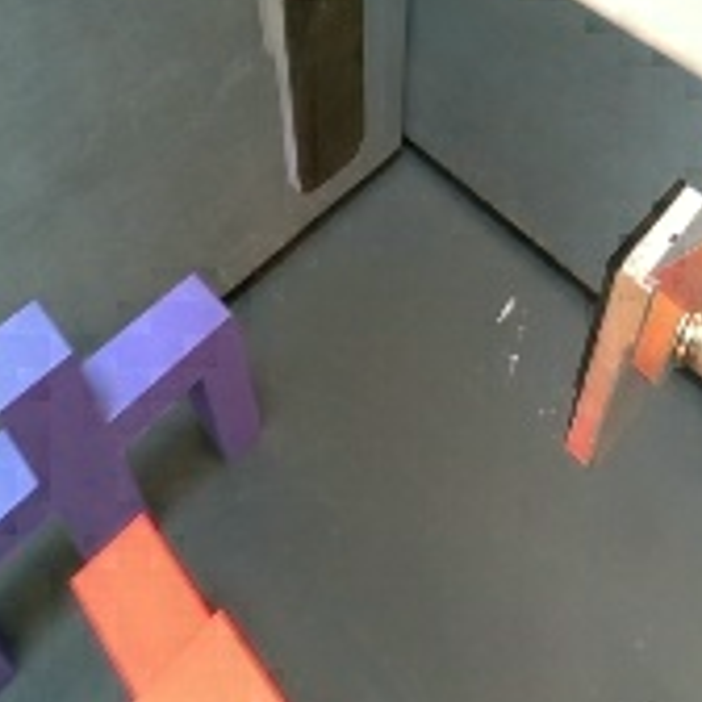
1. The surface at (x=73, y=81) is how far from the surface at (x=315, y=252) (inches)?
5.8 in.
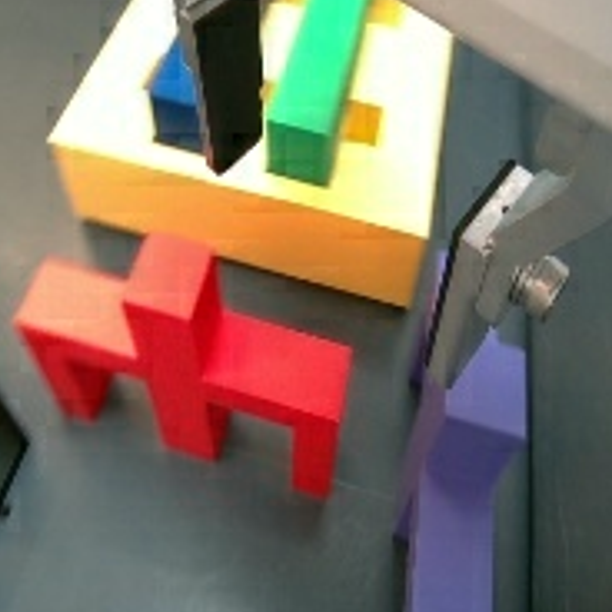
2. The surface at (x=114, y=88) is how far from the surface at (x=297, y=523) (inches)?
9.4 in.
